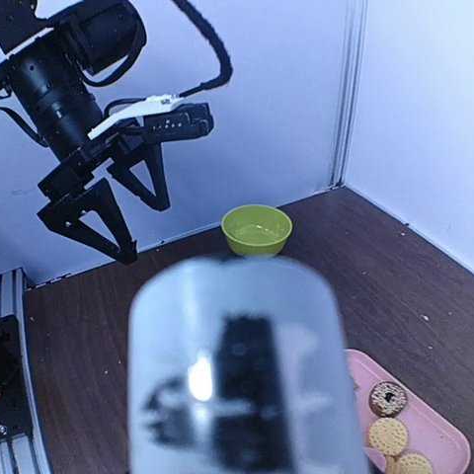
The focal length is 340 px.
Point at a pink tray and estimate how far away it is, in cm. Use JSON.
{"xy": [434, 438], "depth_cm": 29.2}
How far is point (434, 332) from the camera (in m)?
0.423
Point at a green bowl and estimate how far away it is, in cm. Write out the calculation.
Position in the image: (257, 229)
Edges: (222, 228), (291, 231)
Size in the image = sqrt((291 - 222)^2 + (231 - 228)^2) = 69 px
True size ≈ 11.3 cm
Distance = focal length * true size / size in the image = 340 * 11.3 / 69 = 55.7 cm
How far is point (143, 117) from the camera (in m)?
0.237
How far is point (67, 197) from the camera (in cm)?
22.1
